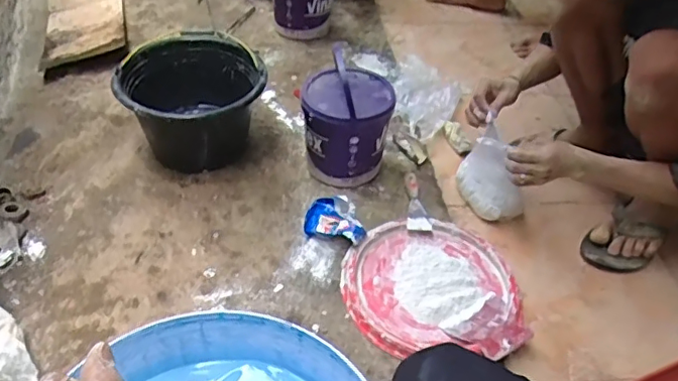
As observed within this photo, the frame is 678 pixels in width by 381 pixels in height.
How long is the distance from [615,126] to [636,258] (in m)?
0.293

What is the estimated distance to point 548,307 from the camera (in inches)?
39.55

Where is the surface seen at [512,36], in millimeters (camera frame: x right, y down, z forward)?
(522, -464, 1704)

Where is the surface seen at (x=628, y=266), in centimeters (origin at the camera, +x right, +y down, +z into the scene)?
(54.2, 14.3, 106.0)

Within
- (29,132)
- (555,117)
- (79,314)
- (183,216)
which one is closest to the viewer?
(79,314)

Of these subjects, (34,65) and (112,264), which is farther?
(34,65)

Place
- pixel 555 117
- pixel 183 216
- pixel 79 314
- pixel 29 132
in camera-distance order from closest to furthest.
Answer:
pixel 79 314 → pixel 183 216 → pixel 29 132 → pixel 555 117

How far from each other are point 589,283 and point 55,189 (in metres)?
1.048

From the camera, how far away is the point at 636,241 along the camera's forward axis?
1076 mm

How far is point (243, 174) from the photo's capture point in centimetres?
119.4

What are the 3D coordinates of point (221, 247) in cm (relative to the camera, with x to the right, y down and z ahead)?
(-22.2, 10.8, 106.6)

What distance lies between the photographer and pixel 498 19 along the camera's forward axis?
5.760ft

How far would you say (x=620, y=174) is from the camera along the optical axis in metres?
0.999

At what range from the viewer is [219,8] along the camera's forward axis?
1689 millimetres

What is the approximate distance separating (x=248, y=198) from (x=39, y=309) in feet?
1.373

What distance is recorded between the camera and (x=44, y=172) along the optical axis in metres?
1.173

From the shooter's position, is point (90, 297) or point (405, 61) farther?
point (405, 61)

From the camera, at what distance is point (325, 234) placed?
42.04 inches

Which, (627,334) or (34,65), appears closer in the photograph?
(627,334)

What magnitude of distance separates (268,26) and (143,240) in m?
0.826

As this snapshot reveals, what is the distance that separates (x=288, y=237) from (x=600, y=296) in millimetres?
585

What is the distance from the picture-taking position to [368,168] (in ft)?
3.750

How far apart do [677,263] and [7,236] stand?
1.291 m
